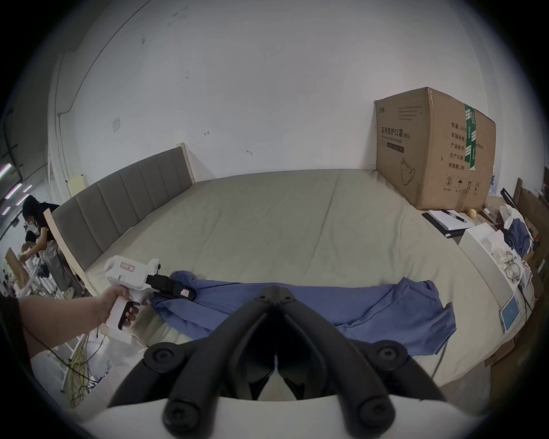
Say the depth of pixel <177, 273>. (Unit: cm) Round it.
Close to 36 centimeters.
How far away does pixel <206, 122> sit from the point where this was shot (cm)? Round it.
Maybe 106 centimeters.
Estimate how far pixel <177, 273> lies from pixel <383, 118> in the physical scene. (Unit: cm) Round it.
Straight line: 124 centimeters.
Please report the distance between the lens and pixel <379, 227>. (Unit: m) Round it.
It's roughly 0.45 meters from the lens.
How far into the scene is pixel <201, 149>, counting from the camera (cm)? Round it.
I'd say 120 centimeters.
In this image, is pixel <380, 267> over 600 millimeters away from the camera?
no
